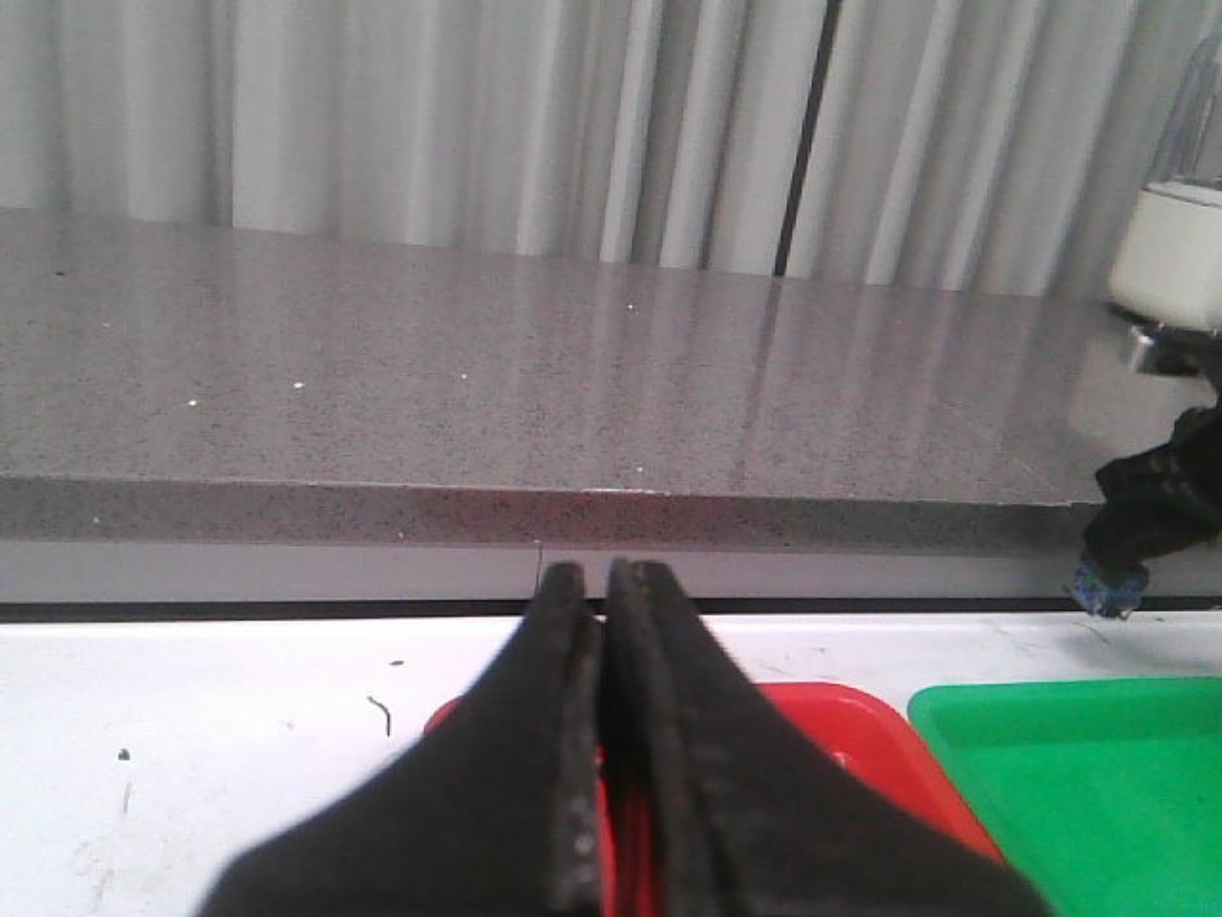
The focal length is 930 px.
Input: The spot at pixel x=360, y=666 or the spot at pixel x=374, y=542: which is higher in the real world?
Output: spot at pixel x=374, y=542
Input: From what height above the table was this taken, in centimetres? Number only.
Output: 36.0
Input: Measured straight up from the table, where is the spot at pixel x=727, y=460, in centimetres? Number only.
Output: 9.3
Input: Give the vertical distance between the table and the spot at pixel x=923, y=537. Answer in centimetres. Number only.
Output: 6.6
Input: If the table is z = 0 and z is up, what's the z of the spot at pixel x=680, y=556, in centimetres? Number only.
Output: 4.4
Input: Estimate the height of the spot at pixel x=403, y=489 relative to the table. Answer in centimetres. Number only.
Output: 9.2
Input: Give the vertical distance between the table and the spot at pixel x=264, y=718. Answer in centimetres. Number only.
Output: 0.0
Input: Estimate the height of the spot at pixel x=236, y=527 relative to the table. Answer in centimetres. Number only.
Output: 6.3
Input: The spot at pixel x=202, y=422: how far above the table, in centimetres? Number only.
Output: 9.4
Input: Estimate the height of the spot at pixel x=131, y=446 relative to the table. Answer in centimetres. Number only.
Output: 9.4
